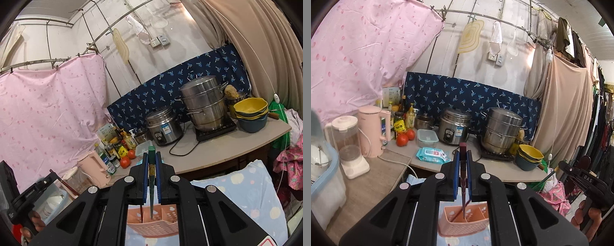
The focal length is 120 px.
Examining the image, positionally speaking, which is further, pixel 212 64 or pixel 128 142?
pixel 128 142

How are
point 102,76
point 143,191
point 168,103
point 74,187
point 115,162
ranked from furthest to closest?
point 102,76 > point 168,103 > point 115,162 > point 74,187 > point 143,191

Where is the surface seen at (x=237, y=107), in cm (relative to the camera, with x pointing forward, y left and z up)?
(59.1, -53.4, 12.6)

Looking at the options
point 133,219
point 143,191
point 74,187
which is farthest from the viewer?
point 74,187

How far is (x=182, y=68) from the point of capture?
0.875m

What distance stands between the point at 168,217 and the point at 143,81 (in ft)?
3.727

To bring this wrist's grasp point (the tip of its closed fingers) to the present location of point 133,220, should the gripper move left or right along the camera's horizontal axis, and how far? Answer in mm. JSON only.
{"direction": "left", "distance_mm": 66}

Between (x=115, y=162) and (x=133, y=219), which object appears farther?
(x=115, y=162)

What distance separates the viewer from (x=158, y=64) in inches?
40.31

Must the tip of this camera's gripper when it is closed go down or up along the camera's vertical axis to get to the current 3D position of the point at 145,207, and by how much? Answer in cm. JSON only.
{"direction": "down", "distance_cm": 21.4}

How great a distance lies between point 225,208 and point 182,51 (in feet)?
3.849

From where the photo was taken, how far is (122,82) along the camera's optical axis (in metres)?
1.188

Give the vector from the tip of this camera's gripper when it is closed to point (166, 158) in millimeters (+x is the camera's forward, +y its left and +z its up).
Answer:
(611, -91, -168)

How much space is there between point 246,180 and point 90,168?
0.843 metres

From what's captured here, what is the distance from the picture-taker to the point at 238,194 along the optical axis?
294 millimetres

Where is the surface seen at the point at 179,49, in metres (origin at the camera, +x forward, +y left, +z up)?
(0.912, -0.253, 0.728)

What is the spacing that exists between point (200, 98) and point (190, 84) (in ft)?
0.333

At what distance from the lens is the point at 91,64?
39.73 inches

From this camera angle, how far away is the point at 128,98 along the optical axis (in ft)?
3.695

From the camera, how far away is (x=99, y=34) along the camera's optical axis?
973 mm

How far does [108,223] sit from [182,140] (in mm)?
853

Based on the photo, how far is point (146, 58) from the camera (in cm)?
102.7

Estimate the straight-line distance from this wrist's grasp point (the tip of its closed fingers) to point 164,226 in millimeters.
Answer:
286

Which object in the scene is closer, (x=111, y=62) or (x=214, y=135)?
(x=214, y=135)

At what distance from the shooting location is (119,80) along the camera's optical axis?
46.66 inches

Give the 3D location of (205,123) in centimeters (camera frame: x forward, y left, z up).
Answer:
(65.8, -31.9, 2.3)

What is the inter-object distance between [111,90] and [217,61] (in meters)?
1.139
